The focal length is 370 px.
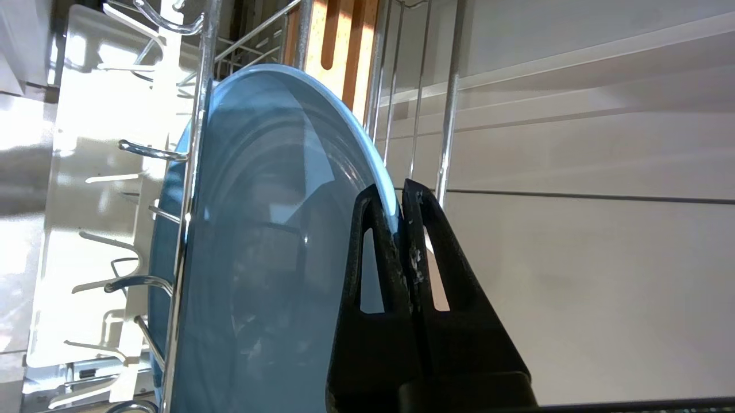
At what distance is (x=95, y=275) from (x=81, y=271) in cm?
1.7

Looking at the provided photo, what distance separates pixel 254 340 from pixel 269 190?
0.086 meters

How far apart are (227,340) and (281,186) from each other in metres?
0.104

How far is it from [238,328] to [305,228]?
84mm

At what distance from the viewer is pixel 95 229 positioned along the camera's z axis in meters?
0.504

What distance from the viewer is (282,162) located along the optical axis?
199mm

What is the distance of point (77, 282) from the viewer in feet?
1.546

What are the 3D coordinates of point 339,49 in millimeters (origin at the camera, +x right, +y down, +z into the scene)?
(-17, -107, 251)

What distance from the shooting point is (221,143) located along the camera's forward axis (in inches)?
8.73

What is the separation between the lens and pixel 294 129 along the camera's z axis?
0.621 feet

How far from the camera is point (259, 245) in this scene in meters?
0.217

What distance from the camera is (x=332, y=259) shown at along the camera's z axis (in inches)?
7.07

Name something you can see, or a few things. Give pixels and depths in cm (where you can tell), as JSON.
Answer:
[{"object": "plate", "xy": [259, 229], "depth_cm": 21.7}, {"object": "chrome prongs", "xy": [140, 151]}]

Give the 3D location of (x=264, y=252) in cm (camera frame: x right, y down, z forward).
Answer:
(-5.7, 2.4, 21.5)

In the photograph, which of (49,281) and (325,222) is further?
(49,281)

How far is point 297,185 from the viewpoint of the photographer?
194 millimetres
